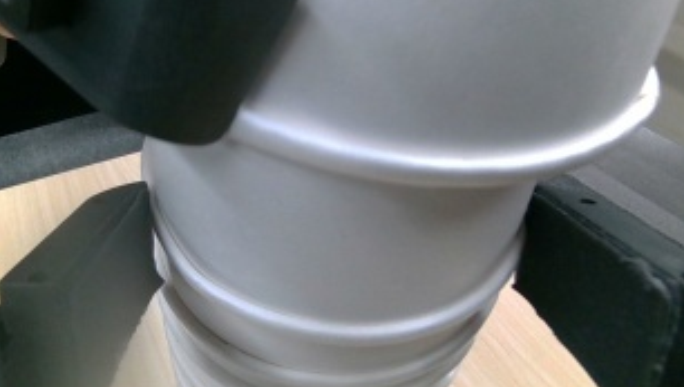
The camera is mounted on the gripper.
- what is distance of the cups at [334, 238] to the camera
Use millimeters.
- 65 millimeters
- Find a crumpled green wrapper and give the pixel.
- The camera can't see the crumpled green wrapper from here.
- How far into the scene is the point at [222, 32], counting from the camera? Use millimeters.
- 48 millimeters
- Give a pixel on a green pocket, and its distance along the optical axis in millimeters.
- There isn't a green pocket in this view.
